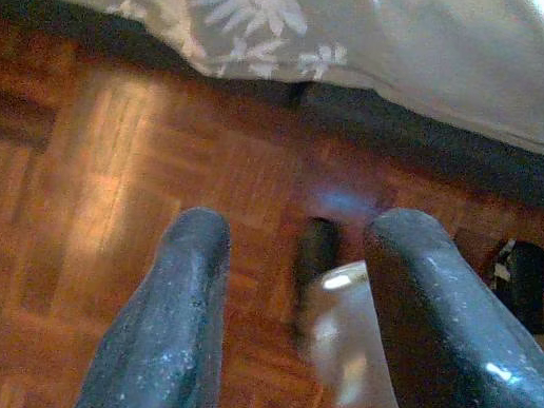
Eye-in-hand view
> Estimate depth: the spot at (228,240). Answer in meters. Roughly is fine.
~0.10 meters
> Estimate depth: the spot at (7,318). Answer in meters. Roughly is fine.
~0.69 meters
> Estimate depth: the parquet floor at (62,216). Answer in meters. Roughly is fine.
~0.67 meters
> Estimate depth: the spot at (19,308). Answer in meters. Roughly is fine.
~0.69 meters
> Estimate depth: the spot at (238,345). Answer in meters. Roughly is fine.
~0.68 meters
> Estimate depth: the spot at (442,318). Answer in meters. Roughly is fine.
~0.06 meters
